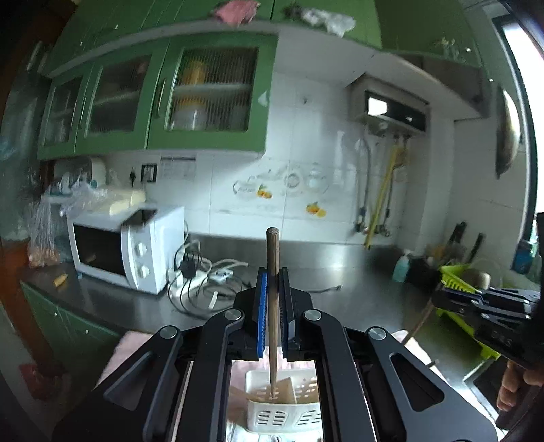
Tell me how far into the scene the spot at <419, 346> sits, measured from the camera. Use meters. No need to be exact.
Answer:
0.41 m.
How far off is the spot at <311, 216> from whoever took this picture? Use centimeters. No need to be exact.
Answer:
95 cm.
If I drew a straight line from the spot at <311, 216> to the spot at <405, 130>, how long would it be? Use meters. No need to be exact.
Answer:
0.61 m.
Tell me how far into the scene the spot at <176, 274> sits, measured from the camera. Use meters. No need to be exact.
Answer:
0.62 m.
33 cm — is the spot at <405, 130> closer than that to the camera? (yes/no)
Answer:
No.
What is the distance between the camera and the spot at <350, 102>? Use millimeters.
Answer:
816 mm.
